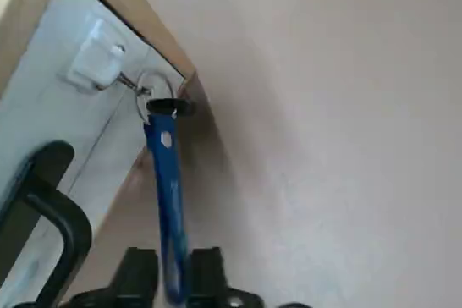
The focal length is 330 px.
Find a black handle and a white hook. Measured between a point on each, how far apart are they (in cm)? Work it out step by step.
Black handle: pixel (48, 211), depth ≈ 12.8 cm
White hook: pixel (99, 61), depth ≈ 11.9 cm
Offset in the image plane ≈ 6.0 cm
Depth offset = 12.8 - 11.9 = 0.9 cm
Distance = sqrt(offset in the image plane^2 + depth offset^2) = sqrt(6.0^2 + 0.9^2) = 6.1 cm
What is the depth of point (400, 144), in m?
0.258
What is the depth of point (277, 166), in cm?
27.4
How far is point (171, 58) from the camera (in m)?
0.202
